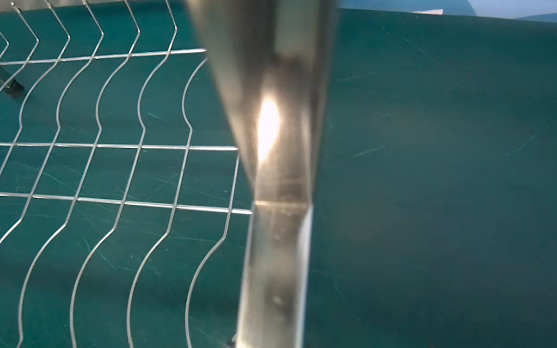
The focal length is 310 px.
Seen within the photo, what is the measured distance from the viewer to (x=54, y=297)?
20.5 cm

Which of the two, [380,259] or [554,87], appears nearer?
[380,259]

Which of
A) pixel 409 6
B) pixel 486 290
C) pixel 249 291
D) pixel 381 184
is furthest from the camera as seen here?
pixel 409 6

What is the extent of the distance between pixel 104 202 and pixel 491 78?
0.300 m

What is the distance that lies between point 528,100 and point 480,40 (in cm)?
6.0

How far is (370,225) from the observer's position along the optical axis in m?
0.209

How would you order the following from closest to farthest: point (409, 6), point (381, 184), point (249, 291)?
point (249, 291) < point (381, 184) < point (409, 6)

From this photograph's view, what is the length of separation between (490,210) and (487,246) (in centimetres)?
2.2

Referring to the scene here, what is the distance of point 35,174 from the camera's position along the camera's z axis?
9.52 inches

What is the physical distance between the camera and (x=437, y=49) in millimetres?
263

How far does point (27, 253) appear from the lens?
0.219 metres

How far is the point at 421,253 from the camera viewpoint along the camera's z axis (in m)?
0.199

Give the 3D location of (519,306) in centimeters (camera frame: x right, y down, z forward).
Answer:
(13.1, 6.9, 18.2)

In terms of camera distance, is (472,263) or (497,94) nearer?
(472,263)

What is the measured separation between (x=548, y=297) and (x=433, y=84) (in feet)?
0.483

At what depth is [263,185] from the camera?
0.215 feet

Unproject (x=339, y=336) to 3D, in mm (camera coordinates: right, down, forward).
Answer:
(35, 89, 185)

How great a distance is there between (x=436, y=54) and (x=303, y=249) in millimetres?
253

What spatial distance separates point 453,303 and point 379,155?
0.319 ft

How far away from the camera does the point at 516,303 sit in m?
0.183

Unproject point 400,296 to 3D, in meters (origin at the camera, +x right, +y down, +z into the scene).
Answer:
(0.071, 0.068, 0.190)

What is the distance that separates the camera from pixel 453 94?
0.798 feet

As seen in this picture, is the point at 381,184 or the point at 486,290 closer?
the point at 486,290
